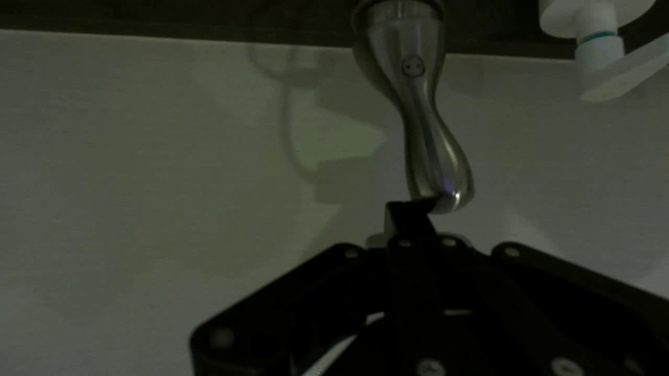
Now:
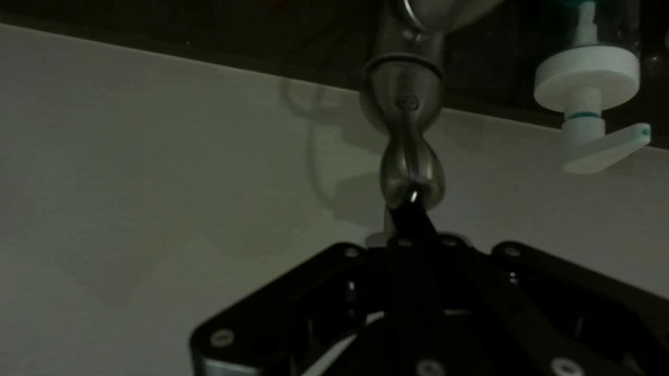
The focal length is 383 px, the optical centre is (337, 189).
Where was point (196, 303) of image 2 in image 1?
[204, 298]
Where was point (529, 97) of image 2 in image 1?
[535, 26]
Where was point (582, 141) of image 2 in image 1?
[600, 65]
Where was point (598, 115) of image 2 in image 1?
[614, 33]
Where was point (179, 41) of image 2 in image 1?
[136, 18]
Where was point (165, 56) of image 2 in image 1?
[125, 38]
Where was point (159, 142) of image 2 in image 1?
[135, 134]
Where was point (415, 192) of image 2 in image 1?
moved
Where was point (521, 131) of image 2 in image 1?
[524, 68]
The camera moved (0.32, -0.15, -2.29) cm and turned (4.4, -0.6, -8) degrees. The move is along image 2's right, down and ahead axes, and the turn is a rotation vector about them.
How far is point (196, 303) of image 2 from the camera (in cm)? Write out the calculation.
Same point in image 1: (204, 298)
Lens distortion: small
With the camera's turn undone = (204, 298) rotated by (-4.4, 0.6, 8) degrees = (189, 310)
Disparity in x = 189 - 196 = -7 px, too small to triangulate
Depth ~ 32.8 cm
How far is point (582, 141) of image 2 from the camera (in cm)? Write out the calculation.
Same point in image 1: (600, 65)
Lens distortion: small
With the camera's turn undone = (600, 65) rotated by (-4.4, 0.6, 8) degrees = (614, 133)
Disparity in x = 614 - 582 = 32 px
Pixels from centre = 614 - 337 = 277 px
Depth = (focal length * move right - pixels from centre * move ahead) / disparity = (383 * 0.32 - 277 * (-2.29)) / 32 = (122.56 - (-634.33)) / 32 = 756.89 / 32 = 23.7 cm
